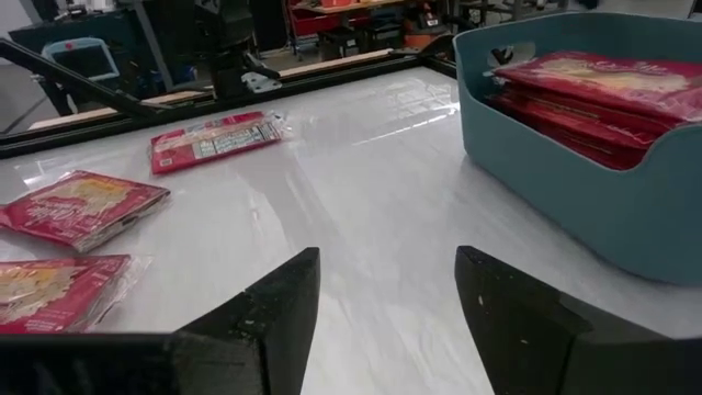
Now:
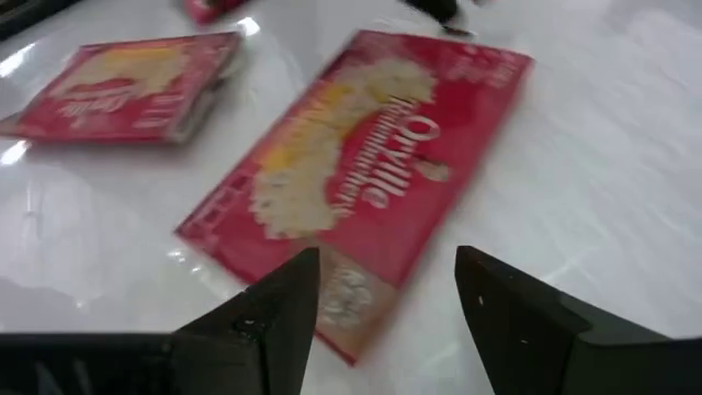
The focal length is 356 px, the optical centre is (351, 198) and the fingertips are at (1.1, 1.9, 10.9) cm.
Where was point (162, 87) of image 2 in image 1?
[97, 212]
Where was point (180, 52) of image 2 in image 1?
[126, 192]
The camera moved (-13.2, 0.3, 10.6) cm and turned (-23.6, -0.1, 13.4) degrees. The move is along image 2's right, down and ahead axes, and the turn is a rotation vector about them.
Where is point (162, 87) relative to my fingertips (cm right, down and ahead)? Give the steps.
In image 1: (97, 212)
Lens distortion: small
Corrected for the turn = (97, 212) rotated by (23.6, 0.1, -13.4) degrees = (82, 124)
Disparity in x = 82 - 162 = -80 px
Pixels from centre = 82 - 351 = -269 px
Depth = (focal length × move right - pixels from centre × move ahead) / disparity = (356 × (-13.2) - (-269) × 10.6) / (-80) = (-4699.2 - (-2851.4)) / (-80) = -1847.8 / (-80) = 23.1 cm
Right of the camera ≈ -12.4 cm
Down from the camera ≈ -7.3 cm
Offset = (right, down, depth) - fingertips = (-12.4, -7.3, 23.1) - (1.1, 1.9, 10.9) = (-13.5, -9.2, 12.2) cm
If I closed now, would that point be between the fingertips? no
